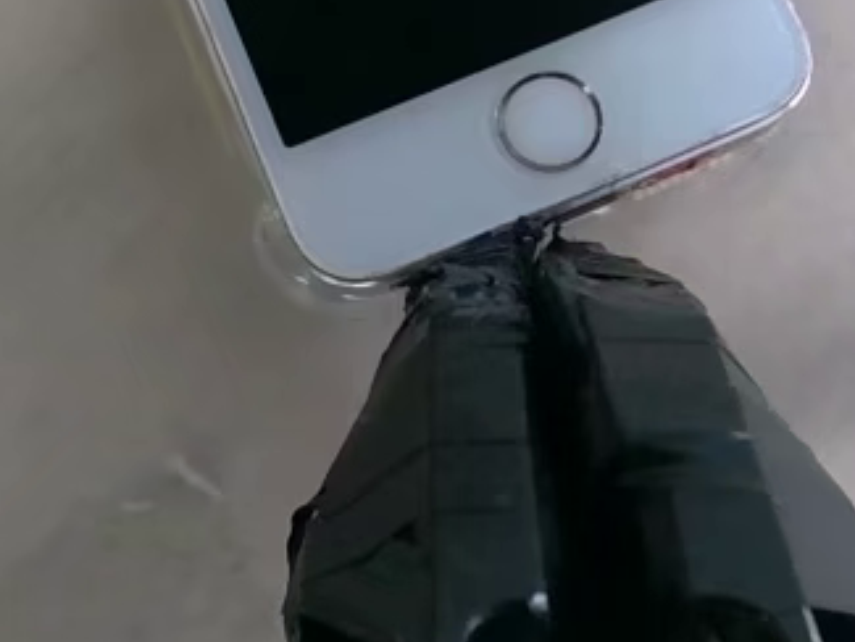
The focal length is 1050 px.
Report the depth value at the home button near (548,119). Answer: 10.3 cm
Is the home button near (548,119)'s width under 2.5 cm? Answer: yes
